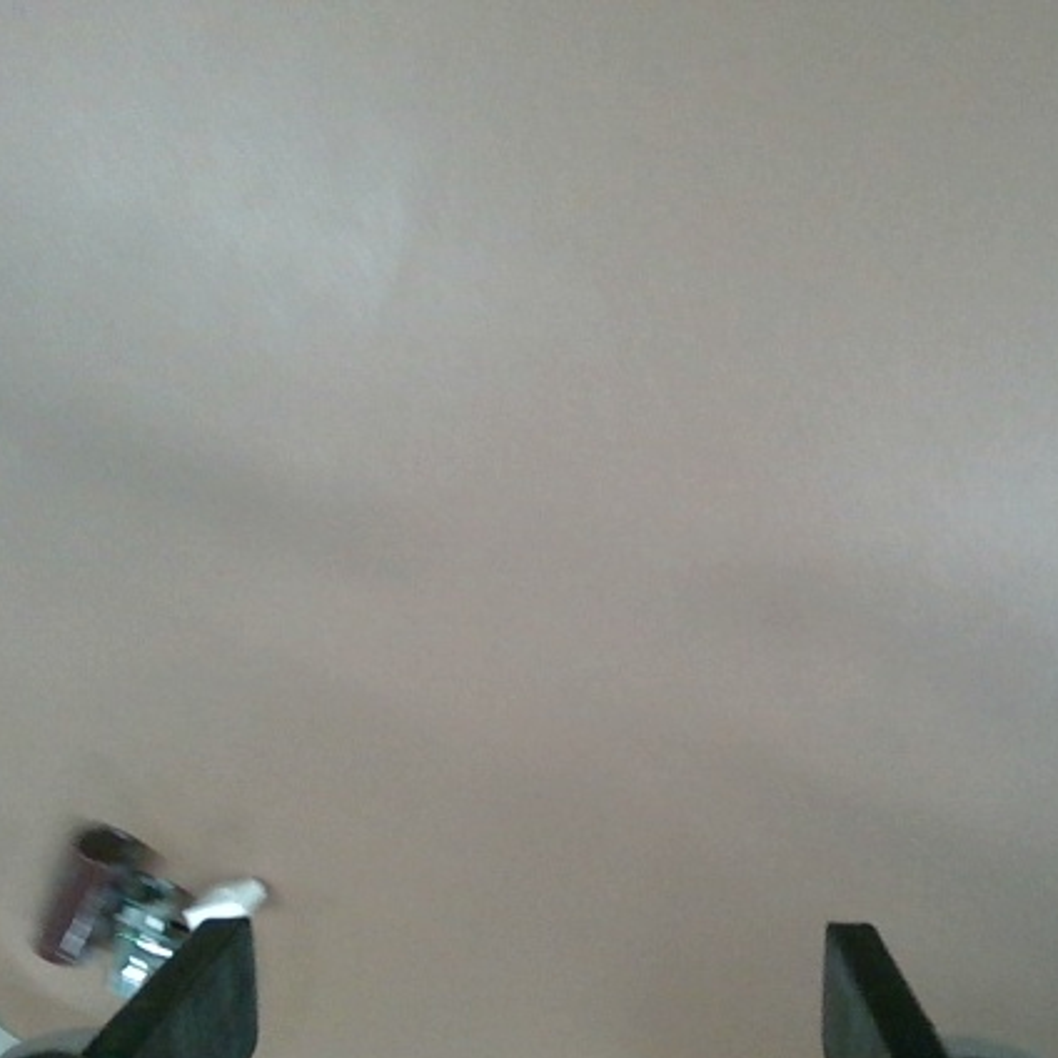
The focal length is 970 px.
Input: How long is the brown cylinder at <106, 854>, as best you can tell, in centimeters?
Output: 6.7
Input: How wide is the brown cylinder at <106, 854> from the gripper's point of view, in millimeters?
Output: 31
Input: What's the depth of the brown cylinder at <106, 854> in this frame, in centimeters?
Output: 44.9
